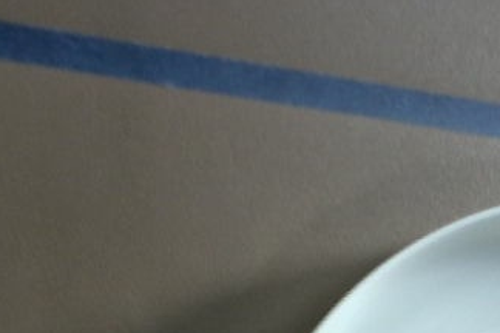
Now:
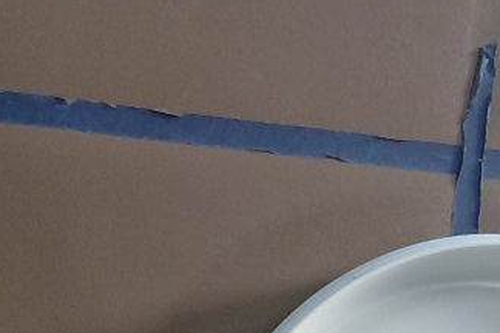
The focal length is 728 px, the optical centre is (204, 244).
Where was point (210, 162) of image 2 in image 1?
out of view
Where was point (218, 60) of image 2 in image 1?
out of view
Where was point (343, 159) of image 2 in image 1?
out of view
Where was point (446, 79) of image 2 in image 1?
out of view
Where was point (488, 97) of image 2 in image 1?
out of view
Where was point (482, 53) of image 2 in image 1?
out of view
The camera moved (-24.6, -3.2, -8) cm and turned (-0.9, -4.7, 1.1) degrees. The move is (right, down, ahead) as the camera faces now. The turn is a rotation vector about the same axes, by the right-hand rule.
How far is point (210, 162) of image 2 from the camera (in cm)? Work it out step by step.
In image 1: out of view, so can't triangulate
Estimated depth: about 22.5 cm
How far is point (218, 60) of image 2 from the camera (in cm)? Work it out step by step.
In image 1: out of view, so can't triangulate
Estimated depth: about 22.5 cm
